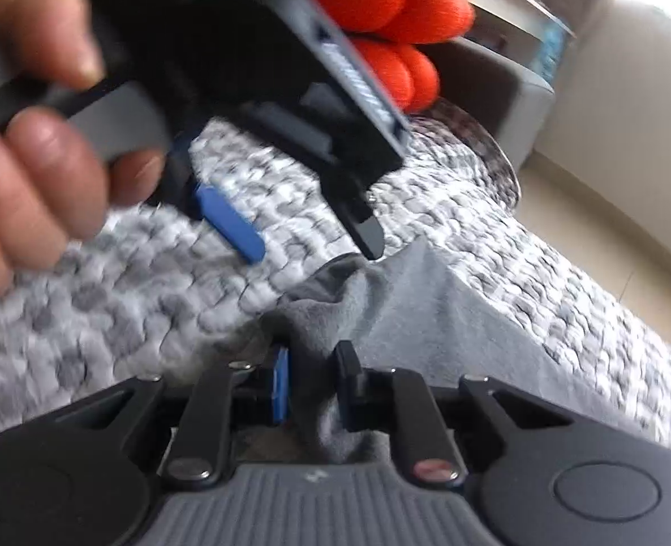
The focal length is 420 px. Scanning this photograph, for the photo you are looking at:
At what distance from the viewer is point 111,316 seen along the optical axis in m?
0.19

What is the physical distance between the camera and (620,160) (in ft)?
5.41

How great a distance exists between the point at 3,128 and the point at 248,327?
15.8cm

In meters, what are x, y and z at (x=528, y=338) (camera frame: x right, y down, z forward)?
(0.107, 0.038, 0.215)

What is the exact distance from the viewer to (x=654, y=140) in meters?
1.49

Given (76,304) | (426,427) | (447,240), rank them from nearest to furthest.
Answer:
(426,427)
(76,304)
(447,240)

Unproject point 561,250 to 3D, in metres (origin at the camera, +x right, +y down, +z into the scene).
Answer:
(0.841, -0.071, 1.399)

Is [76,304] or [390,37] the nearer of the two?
[76,304]

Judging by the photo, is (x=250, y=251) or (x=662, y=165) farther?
(x=662, y=165)

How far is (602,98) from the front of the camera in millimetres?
1612

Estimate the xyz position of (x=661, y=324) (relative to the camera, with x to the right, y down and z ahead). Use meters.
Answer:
(1.224, 0.215, 1.215)

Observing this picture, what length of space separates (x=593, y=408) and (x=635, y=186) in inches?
80.04

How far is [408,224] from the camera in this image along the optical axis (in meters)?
0.33

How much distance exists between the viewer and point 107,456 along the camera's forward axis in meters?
0.06

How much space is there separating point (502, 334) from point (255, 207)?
18.5 cm

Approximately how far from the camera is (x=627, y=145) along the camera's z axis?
5.254ft

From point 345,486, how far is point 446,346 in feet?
0.45

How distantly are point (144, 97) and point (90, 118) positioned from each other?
24mm

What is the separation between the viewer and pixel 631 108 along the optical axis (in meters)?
1.52

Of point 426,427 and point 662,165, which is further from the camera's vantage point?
point 662,165

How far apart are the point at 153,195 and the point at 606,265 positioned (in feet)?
5.62

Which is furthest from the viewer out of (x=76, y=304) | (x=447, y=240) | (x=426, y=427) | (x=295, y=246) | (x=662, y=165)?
(x=662, y=165)

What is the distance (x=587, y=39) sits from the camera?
1543 millimetres
